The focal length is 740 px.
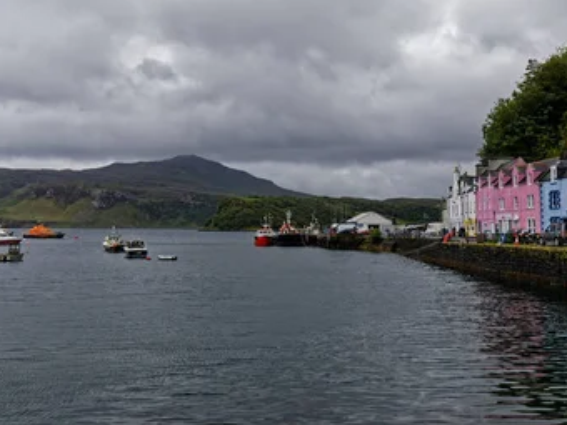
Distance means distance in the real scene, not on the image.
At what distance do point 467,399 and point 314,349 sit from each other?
10.9 metres

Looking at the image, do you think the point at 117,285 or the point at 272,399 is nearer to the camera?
the point at 272,399

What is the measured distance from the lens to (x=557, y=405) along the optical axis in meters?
21.6

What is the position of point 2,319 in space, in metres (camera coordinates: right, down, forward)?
(-16.94, 6.41, 45.29)

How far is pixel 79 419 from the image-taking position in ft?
69.3

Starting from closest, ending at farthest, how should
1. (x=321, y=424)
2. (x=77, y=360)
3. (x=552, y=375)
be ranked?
(x=321, y=424) < (x=552, y=375) < (x=77, y=360)

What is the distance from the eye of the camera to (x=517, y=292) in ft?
189

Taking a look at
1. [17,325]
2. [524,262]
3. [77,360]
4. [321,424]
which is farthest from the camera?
[524,262]

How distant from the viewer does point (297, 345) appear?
1325 inches

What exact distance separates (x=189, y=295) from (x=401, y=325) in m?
24.4

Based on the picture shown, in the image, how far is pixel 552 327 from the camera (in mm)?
38224

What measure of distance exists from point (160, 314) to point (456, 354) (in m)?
22.4

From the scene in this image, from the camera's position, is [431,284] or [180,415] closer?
[180,415]

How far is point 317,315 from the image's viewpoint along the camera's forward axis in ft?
148

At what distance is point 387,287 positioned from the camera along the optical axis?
65.5 meters

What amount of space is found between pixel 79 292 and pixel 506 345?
1638 inches

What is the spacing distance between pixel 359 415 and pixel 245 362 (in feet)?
31.9

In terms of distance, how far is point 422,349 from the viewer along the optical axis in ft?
106

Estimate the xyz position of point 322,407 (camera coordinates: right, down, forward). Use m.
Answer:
(1.15, 5.67, 21.75)

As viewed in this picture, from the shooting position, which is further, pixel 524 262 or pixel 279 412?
pixel 524 262

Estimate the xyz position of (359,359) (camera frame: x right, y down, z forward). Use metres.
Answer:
(3.06, 5.89, 29.89)

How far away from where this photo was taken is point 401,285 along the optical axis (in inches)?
2643

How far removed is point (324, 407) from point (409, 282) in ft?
165
